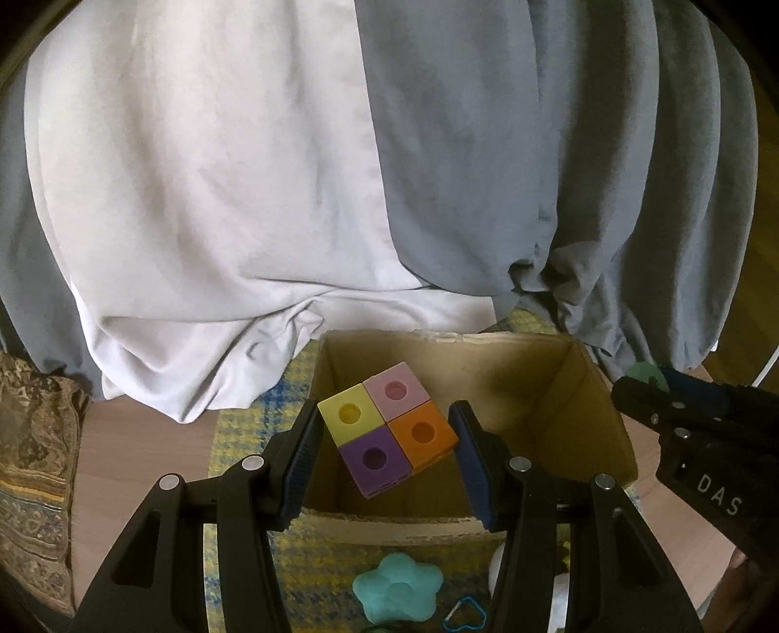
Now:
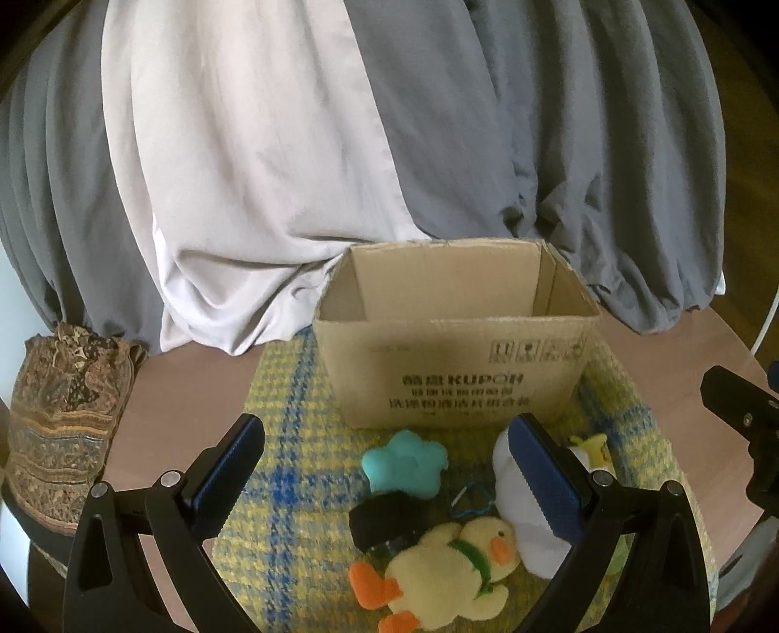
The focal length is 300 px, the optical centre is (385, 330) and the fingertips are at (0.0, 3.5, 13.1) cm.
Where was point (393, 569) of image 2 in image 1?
out of view
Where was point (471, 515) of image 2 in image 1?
[465, 630]
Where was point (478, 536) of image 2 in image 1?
out of view
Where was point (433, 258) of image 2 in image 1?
[438, 352]
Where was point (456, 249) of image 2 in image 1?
[470, 345]
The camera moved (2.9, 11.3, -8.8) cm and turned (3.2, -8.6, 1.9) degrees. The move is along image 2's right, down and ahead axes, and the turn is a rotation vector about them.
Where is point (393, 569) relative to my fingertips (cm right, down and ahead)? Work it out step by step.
Match in image 1: out of view, so can't triangulate
Depth by eye ≈ 15.7 cm
Right of the camera ≈ 0.5 cm
Down from the camera ≈ 16.3 cm
From the fingertips = (right, down, depth) − fingertips = (0.5, 16.3, 15.7) − (0.0, 3.5, 13.1) = (0.5, 12.8, 2.6) cm
Between the fingers? no
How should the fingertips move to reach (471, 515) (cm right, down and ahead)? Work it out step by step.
Match in image 1: (465, 630)
Lens distortion: too large to triangulate
Depth by eye ≈ 22.5 cm
Right of the camera ≈ 7.7 cm
Down from the camera ≈ 16.7 cm
From the fingertips = (right, down, depth) − fingertips = (7.7, 16.7, 22.5) − (0.0, 3.5, 13.1) = (7.7, 13.2, 9.4) cm
Between the fingers? no
